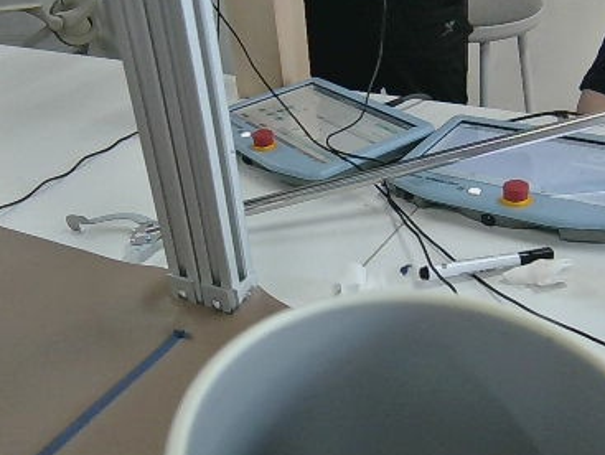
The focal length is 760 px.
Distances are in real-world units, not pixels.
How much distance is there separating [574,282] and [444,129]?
1.158 ft

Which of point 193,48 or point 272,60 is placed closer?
point 193,48

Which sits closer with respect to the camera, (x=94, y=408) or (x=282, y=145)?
(x=94, y=408)

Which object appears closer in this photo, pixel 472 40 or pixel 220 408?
pixel 220 408

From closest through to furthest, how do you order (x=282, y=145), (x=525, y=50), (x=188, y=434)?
1. (x=188, y=434)
2. (x=282, y=145)
3. (x=525, y=50)

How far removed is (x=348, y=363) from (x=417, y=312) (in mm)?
17

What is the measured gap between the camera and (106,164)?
3.686 feet

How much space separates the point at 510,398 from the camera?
14.6 centimetres

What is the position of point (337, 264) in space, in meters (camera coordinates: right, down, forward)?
(0.038, 0.040, 0.827)

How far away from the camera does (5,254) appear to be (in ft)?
2.322

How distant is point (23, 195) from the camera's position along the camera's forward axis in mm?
1060

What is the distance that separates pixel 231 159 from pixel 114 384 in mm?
177

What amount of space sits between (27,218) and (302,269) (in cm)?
39.8

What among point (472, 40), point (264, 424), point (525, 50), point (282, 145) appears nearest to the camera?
point (264, 424)

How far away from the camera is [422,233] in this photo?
867mm

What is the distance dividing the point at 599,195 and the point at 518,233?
0.338 ft

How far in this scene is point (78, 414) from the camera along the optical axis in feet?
1.670

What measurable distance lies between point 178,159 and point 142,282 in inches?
6.12

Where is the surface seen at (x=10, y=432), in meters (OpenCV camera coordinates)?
(-0.191, 0.134, 0.500)

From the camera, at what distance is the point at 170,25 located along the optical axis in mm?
480

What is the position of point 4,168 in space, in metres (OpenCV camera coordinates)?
(-0.439, -0.085, 1.146)

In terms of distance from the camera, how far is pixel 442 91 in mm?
1551

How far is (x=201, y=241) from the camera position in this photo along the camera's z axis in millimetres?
557
